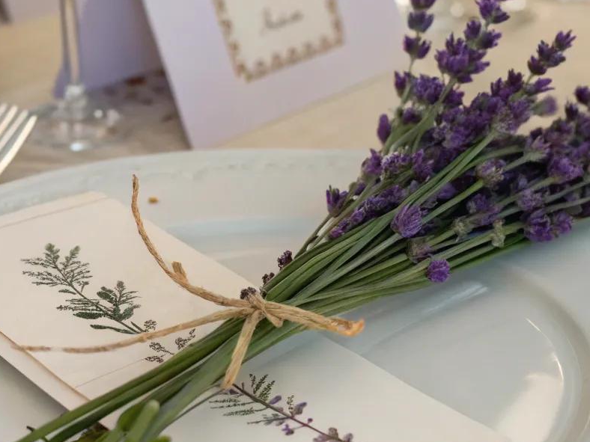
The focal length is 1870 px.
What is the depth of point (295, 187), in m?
0.614
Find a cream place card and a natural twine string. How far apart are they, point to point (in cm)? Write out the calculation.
Cream place card: at (237, 437), depth ≈ 47.0 cm
Natural twine string: at (229, 311), depth ≈ 49.6 cm
Difference across the image ≈ 3.0 cm
Depth difference = 49.6 − 47.0 = 2.6 cm
Distance = √(difference across the image² + depth difference²) = √(3.0² + 2.6²) = 4.0 cm
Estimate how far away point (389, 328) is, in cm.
53.4
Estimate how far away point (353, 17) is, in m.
0.795
